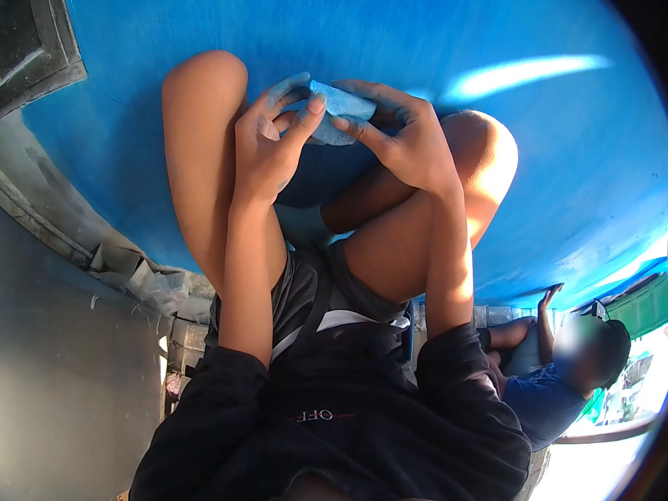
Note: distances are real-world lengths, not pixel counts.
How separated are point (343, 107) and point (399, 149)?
0.210 ft

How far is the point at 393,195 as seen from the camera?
378 millimetres

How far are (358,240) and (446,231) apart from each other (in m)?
0.178

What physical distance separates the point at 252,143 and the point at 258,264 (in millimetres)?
137

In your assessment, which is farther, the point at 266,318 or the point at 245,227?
the point at 266,318

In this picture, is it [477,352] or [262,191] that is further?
[477,352]

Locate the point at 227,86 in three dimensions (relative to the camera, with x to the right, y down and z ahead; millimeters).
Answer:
(-99, -165, 200)

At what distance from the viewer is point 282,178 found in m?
0.219

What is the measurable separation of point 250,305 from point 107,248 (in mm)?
1027

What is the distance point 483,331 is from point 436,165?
119.8 centimetres

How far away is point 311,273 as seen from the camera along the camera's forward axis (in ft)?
1.355

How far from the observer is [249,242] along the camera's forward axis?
0.855ft

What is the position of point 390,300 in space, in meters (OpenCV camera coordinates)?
(0.093, 0.082, 0.410)

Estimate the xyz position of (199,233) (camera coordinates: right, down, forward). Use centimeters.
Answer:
(-15.7, -2.1, 27.1)

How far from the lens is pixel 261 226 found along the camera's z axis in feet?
0.879

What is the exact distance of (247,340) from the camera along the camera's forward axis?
0.304m

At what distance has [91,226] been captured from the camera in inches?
25.81

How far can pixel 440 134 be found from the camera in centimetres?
20.9

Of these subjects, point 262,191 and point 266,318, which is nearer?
point 262,191

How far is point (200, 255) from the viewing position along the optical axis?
11.45 inches

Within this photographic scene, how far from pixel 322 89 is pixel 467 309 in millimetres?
320
